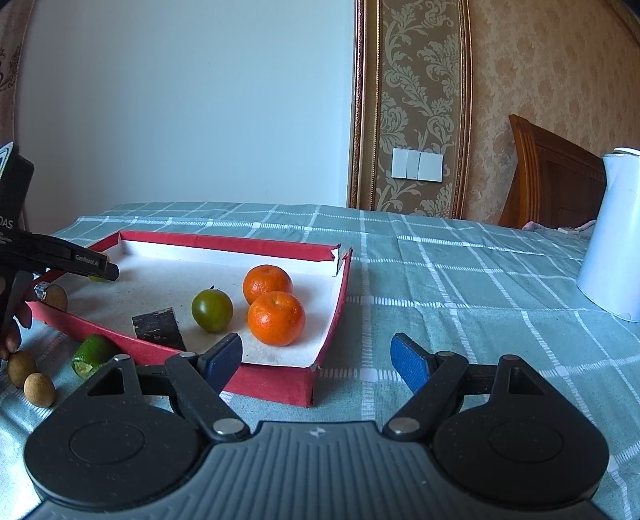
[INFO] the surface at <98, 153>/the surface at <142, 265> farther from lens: the surface at <98, 153>
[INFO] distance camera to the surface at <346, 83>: 77.8 centimeters
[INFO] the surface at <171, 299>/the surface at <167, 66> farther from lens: the surface at <167, 66>
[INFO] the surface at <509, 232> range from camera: 58.1 centimeters
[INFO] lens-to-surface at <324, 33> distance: 70.4 centimeters
